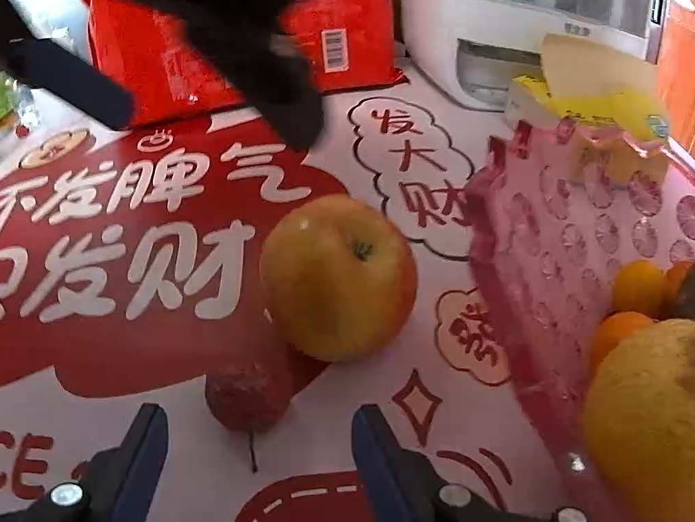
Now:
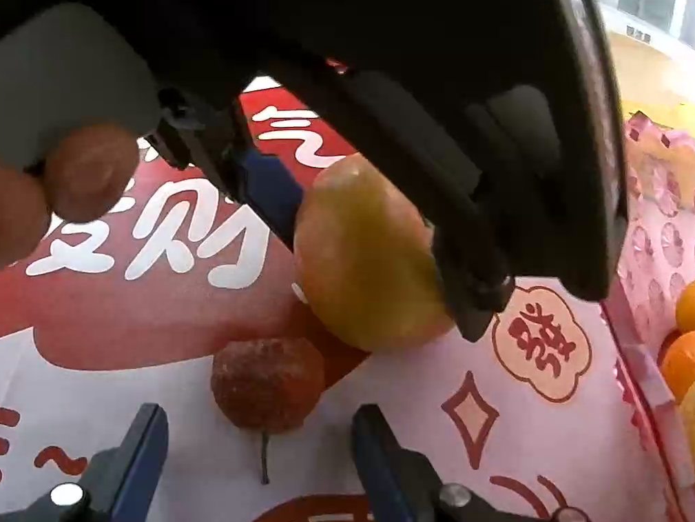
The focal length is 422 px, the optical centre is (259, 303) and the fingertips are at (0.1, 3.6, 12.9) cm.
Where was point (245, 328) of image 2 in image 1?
[228, 351]
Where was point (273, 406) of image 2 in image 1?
[256, 412]
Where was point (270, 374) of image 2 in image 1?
[251, 388]
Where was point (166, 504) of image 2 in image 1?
[168, 504]
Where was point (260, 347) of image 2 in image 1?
[242, 366]
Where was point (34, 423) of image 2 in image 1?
[67, 445]
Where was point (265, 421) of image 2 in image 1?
[250, 424]
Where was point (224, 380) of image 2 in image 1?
[215, 395]
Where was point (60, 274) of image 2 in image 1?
[71, 319]
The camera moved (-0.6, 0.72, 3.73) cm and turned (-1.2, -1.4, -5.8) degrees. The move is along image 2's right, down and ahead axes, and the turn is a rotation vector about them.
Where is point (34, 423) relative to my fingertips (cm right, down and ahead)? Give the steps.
Match in image 1: (67, 445)
Lens distortion: large, but it mostly cancels out here
Corrected for the turn = (67, 445) rotated by (1.2, 1.4, 5.8) degrees = (68, 415)
Disparity in x = 68 - 34 = 34 px
Pixels from centre = 68 - 259 = -191 px
Depth = (focal length × move right - pixels from centre × move ahead) / disparity = (422 × (-0.6) - (-191) × 3.73) / 34 = (-253.2 - (-712.43)) / 34 = 459.23 / 34 = 13.5 cm
Right of the camera ≈ -8.3 cm
Down from the camera ≈ 4.4 cm
Offset = (right, down, depth) - fingertips = (-8.3, 4.4, 13.5) - (0.1, 3.6, 12.9) = (-8.4, 0.8, 0.6) cm
Between the fingers? no
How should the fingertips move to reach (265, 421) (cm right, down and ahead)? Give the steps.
Match in image 1: (250, 424)
Lens distortion: too large to triangulate
Depth by eye ≈ 11.3 cm
Right of the camera = (x - centre x) × depth / focal length = (265 - 259) × 11.3 / 422 = 0.2 cm
Down from the camera = (y - centre y) × depth / focal length = (421 - 303) × 11.3 / 422 = 3.2 cm
Offset = (right, down, depth) - fingertips = (0.2, 3.2, 11.3) - (0.1, 3.6, 12.9) = (0.1, -0.4, -1.6) cm
Between the fingers? yes
